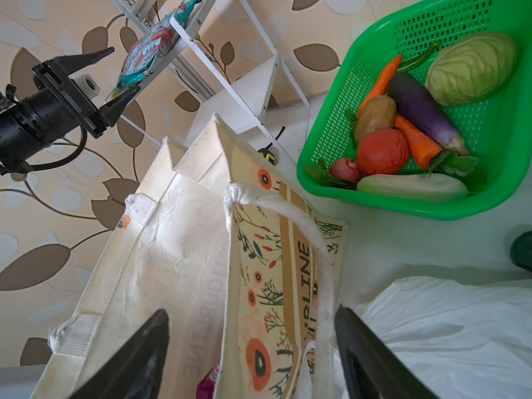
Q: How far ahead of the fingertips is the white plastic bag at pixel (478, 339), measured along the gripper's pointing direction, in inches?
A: Roughly 2.8 inches
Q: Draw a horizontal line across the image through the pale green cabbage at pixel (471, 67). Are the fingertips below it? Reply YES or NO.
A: YES
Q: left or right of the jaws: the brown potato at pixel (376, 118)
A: Right
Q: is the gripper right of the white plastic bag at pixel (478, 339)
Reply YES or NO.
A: NO
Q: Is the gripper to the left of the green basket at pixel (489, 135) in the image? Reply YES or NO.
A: YES
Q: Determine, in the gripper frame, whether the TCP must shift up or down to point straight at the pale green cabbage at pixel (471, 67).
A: Up
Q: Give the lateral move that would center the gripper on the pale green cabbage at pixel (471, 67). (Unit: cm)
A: Right 29.3 centimeters
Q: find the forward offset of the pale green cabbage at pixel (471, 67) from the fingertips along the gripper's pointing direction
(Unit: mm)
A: Roughly 269 millimeters
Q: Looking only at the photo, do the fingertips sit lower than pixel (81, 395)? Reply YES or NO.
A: NO
